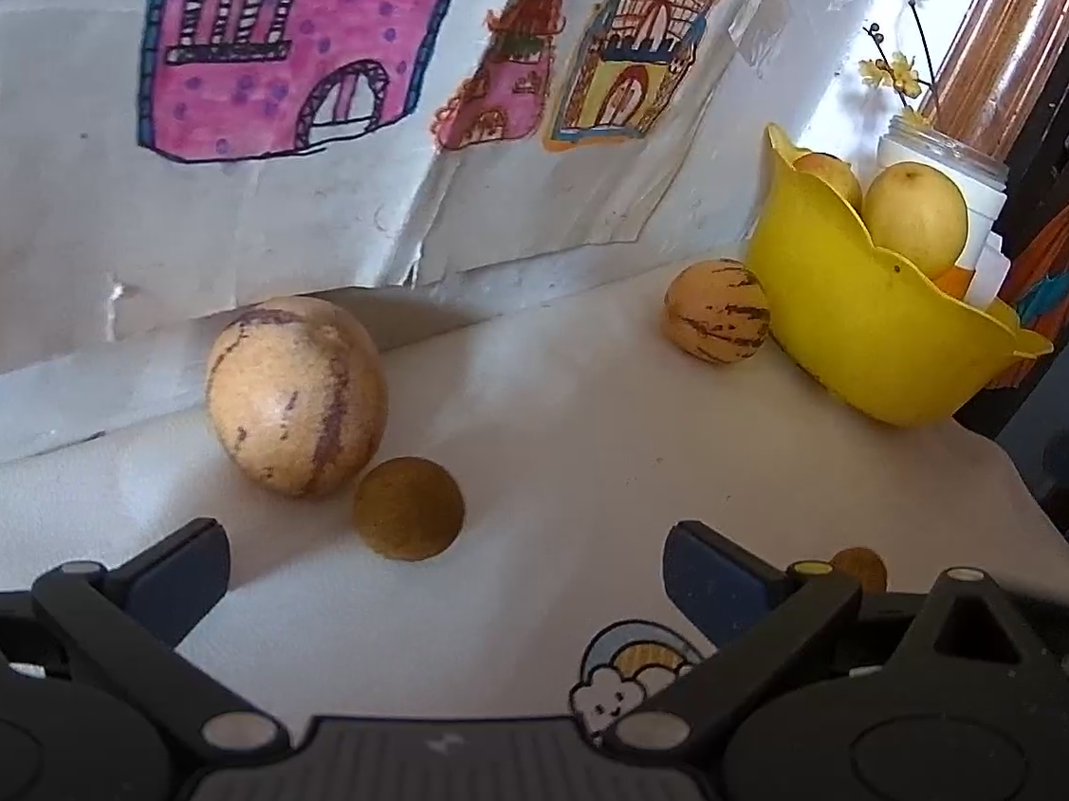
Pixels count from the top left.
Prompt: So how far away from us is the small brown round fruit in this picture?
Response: About 7 in from the camera.

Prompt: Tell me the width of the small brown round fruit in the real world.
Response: Close to 1 in.

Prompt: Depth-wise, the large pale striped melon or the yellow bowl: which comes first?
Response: the large pale striped melon

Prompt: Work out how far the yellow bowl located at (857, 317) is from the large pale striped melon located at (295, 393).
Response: Around 11 in.

